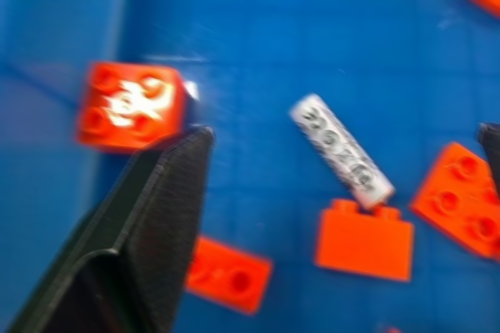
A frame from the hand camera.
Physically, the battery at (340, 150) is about 5.0 cm in length.
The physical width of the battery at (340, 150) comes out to 1.4 cm.
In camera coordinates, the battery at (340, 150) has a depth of 14.7 cm.
